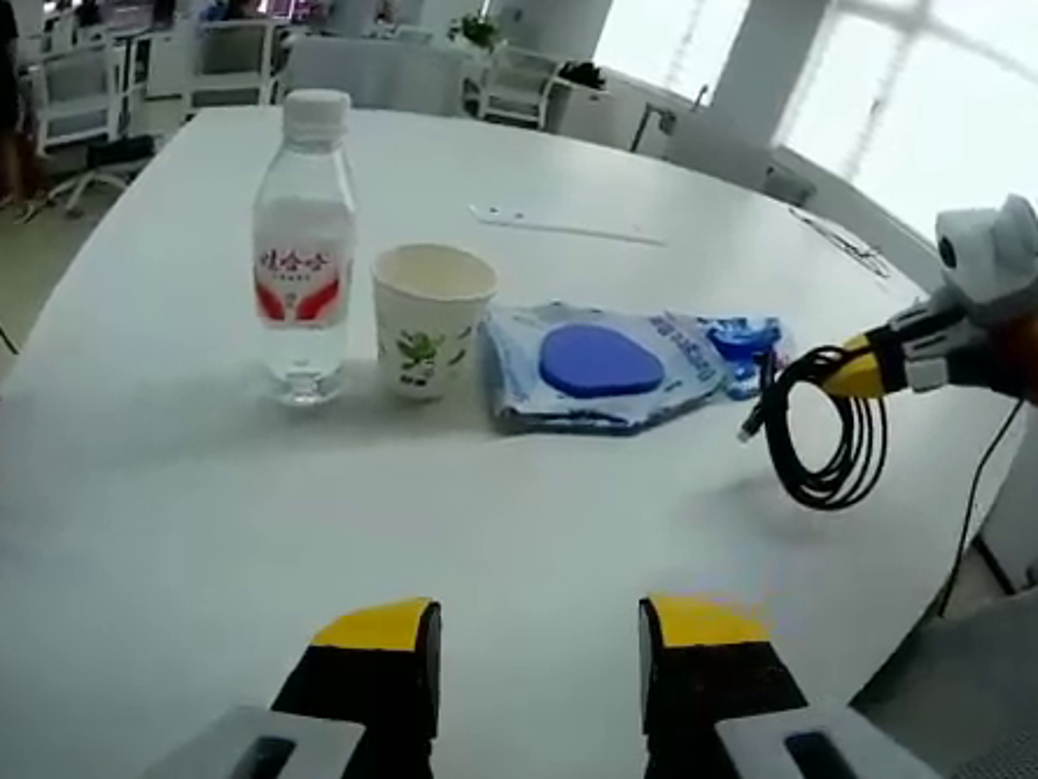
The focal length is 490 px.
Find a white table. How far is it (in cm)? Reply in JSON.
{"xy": [131, 532], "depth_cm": 17.3}
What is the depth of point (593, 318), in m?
0.42
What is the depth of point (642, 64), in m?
3.42
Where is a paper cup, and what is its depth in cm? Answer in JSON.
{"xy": [428, 318], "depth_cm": 26.0}
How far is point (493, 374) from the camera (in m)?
0.35
